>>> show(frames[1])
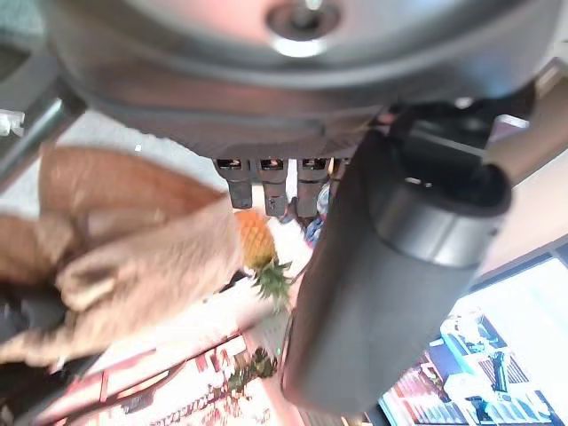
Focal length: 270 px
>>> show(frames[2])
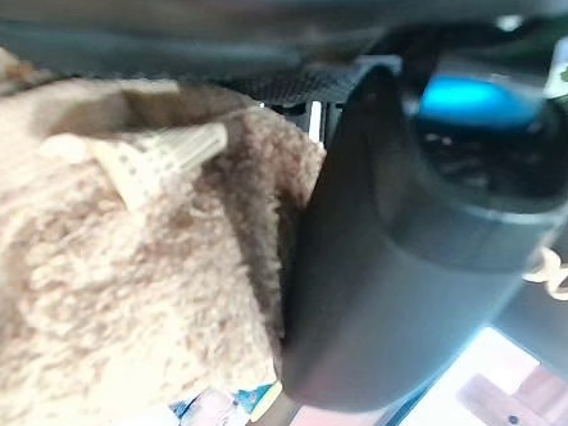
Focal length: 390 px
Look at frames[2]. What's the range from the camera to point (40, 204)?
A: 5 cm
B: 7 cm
B
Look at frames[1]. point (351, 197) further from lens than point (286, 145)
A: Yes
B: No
B
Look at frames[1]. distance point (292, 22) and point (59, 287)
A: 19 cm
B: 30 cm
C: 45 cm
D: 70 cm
A
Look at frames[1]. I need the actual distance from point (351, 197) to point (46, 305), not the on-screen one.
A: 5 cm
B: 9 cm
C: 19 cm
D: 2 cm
C
